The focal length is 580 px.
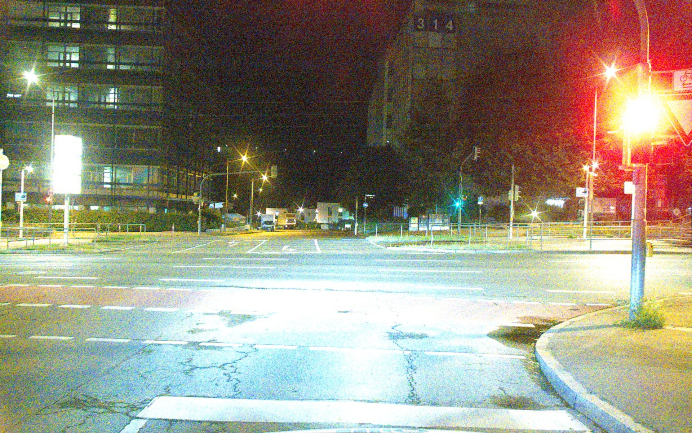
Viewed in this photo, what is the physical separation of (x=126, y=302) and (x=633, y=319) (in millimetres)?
8238

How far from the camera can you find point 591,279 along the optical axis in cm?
1535

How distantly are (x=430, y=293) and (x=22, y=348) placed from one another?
779cm

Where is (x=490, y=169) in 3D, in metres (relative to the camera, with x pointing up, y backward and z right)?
(3.87, -54.11, 12.88)

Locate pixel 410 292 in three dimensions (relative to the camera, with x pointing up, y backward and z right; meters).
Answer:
(-1.60, -12.42, 1.26)

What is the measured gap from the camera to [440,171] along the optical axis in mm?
54568

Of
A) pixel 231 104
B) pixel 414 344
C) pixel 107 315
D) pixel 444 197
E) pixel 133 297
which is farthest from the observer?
pixel 444 197

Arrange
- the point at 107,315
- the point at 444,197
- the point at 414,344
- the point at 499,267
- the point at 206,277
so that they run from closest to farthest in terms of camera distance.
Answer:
the point at 414,344 < the point at 107,315 < the point at 206,277 < the point at 499,267 < the point at 444,197

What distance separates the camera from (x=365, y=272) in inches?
632

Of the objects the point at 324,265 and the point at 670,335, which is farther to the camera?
the point at 324,265

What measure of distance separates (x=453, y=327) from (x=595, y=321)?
2.40m

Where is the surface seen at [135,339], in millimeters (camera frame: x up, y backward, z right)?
(-1477, -7124, -2645)

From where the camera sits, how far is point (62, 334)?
23.8 feet

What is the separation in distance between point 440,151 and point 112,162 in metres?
34.1

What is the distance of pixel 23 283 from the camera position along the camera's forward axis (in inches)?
502

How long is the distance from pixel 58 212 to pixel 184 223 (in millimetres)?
11241

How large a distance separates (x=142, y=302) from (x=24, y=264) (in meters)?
10.8

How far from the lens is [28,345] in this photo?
6.66 m

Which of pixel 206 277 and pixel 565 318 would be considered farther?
pixel 206 277

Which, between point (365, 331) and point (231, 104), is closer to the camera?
point (365, 331)

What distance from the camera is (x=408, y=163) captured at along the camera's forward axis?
53.6 meters

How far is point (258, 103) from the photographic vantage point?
2781 centimetres

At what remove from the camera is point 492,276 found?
51.3 feet
